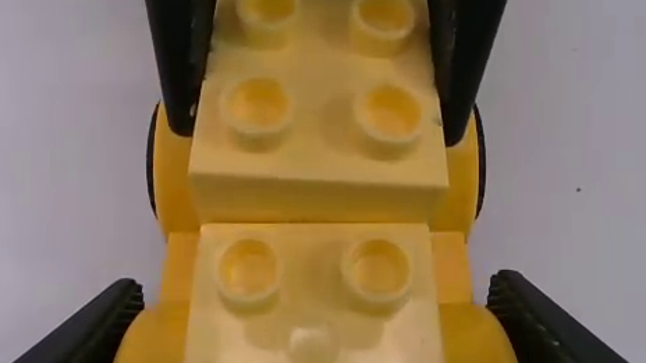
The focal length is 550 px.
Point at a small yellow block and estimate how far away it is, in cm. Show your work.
Position in the image: (315, 327)
Endpoints: (188, 331), (440, 331)
Apparent size = 440 - 188 = 252 px
Real size ≈ 3.3 cm
Distance from the camera = focal length × real size / apparent size = 550 × 3.3 / 252 = 7.2 cm
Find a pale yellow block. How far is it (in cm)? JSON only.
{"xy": [318, 124], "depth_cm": 7.7}
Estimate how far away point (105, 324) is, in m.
0.075
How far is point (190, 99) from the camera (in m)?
0.078
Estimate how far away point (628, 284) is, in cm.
10.9
